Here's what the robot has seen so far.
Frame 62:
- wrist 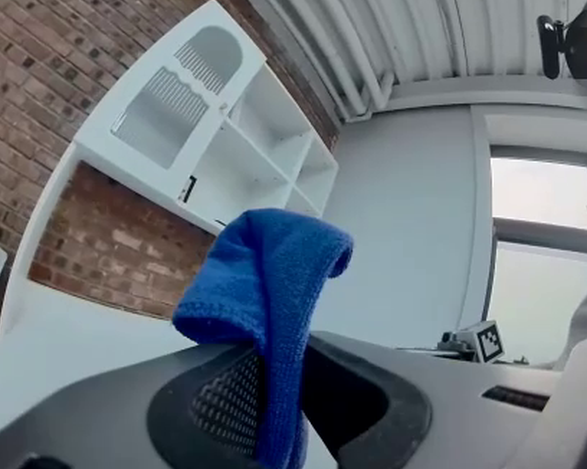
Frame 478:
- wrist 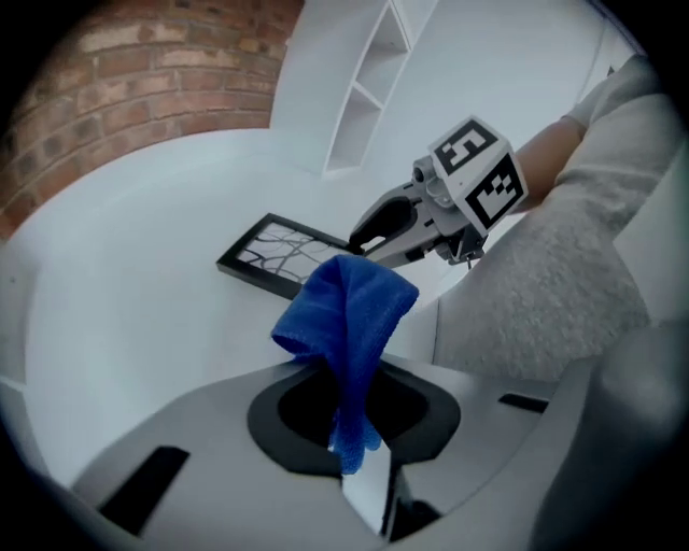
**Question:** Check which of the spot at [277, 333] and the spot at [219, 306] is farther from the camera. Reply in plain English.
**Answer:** That's the spot at [219, 306].

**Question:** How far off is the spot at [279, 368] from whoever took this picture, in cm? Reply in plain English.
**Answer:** About 7.5 centimeters.

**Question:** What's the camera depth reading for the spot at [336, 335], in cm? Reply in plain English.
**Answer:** Roughly 9.3 centimeters from the viewpoint.

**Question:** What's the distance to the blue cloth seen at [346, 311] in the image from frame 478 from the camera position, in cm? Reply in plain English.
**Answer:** I'd say 10.2 centimeters.

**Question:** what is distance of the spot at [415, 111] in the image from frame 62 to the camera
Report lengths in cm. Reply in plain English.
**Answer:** Around 148.4 centimeters.

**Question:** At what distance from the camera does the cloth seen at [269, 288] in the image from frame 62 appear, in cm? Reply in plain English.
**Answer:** Roughly 9.9 centimeters from the viewpoint.

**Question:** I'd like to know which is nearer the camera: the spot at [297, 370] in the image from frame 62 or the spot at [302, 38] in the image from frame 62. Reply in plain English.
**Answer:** The spot at [297, 370] in the image from frame 62, by the look of it.

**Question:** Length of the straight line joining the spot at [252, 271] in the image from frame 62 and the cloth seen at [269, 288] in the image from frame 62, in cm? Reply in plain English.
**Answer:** Just about 1.3 centimeters.

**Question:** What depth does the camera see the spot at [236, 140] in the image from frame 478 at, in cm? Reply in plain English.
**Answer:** The spot at [236, 140] in the image from frame 478 sits about 30.7 centimeters away.

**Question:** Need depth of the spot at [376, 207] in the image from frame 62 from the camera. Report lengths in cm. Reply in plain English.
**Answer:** 136.7 centimeters, roughly.

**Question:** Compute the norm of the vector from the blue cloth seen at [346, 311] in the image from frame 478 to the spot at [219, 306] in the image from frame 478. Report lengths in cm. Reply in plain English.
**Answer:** Around 11.6 centimeters.

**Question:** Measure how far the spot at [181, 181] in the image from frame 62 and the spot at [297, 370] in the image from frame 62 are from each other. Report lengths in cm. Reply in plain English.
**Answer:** Roughly 58.2 centimeters in a straight line.

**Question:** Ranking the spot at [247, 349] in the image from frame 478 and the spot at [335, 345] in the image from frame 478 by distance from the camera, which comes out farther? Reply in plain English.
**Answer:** The spot at [247, 349] in the image from frame 478 sits farther back.

